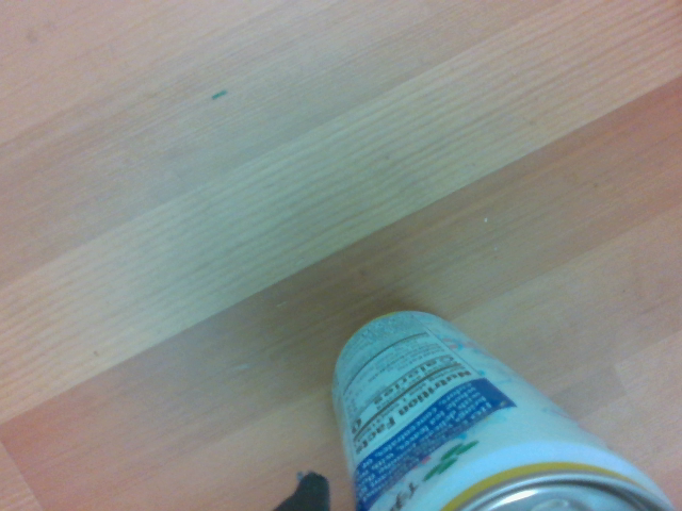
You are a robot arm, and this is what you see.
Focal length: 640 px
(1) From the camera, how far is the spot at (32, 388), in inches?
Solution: ~9.2 inches.
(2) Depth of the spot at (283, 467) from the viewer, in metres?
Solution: ~0.243 metres.
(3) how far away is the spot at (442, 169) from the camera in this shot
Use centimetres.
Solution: ~24.0 centimetres.
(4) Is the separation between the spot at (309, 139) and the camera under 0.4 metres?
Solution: Yes.
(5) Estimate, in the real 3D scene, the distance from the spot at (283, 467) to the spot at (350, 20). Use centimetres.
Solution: ~16.7 centimetres.
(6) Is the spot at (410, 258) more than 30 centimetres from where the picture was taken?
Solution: No.
